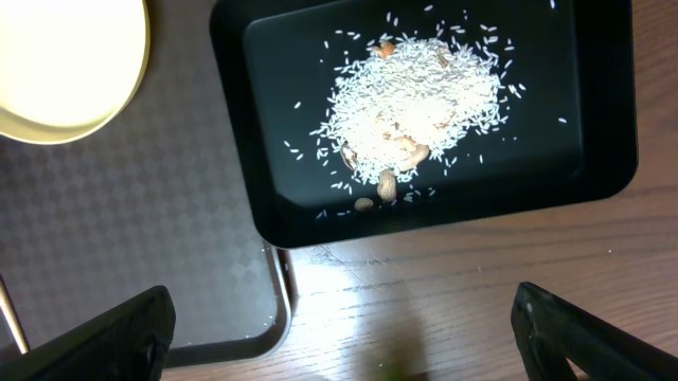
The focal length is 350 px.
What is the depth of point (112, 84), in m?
0.283
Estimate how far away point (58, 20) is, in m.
0.278
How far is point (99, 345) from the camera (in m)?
0.070
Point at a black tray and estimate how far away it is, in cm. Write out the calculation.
Location: (558, 163)
Edges: (233, 124), (634, 108)
Span in pixels = √((634 - 233)² + (124 - 108)²) = 401 px
True span ≈ 28.2 cm
Depth = focal length × true span / span in pixels = 350 × 28.2 / 401 = 24.6 cm
